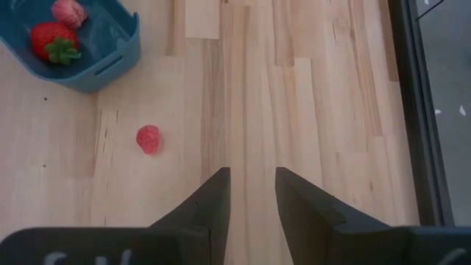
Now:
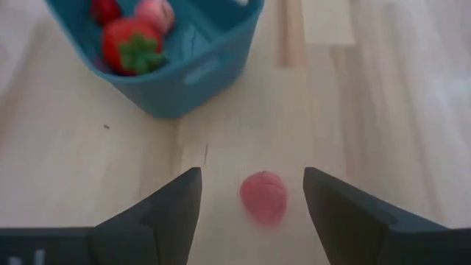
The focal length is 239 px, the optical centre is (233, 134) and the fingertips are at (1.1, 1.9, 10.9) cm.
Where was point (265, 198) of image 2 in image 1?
[147, 139]
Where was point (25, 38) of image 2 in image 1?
out of view
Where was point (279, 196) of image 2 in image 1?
[154, 137]
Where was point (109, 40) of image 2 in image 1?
[36, 42]
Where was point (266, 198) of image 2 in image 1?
[148, 139]
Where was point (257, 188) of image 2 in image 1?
[143, 134]
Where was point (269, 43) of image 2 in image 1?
[160, 35]
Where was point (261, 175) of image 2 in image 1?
[146, 127]
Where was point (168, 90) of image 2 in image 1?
[85, 81]
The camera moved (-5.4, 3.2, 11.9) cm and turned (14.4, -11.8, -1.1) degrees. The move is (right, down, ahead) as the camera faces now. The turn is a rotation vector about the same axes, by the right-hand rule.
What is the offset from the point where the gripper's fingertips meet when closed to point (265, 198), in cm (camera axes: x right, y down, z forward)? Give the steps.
In image 1: (147, 139)
Lens distortion: small
Without the rotation = (147, 139) rotated by (-14.4, 11.8, 1.1) degrees = (197, 198)
Parallax in x = 197 - 265 = -68 px
Pixels from centre = 197 - 233 = -36 px
Depth = (focal length * move right - pixels from centre * move ahead) / parallax = (239 * (-5.4) - (-36) * 11.9) / (-68) = (-1290.6 - (-428.4)) / (-68) = -862.2 / (-68) = 12.7 cm
Right of the camera = (x - centre x) * depth / focal length = (265 - 233) * 12.7 / 239 = 1.7 cm
Down from the camera = (y - centre y) * depth / focal length = (198 - 134) * 12.7 / 239 = 3.4 cm
From the fingertips = (right, down, depth) - fingertips = (1.7, 3.4, 12.7) - (1.1, 1.9, 10.9) = (0.6, 1.5, 1.8) cm
Between the fingers? no
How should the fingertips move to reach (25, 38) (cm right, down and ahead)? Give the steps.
In image 1: out of view, so can't triangulate
Estimated depth ~ 20.6 cm
Right of the camera ~ -18.2 cm
Down from the camera ~ -8.4 cm
From the fingertips = (right, down, depth) - fingertips = (-18.2, -8.4, 20.6) - (1.1, 1.9, 10.9) = (-19.3, -10.3, 9.7) cm
Between the fingers? no
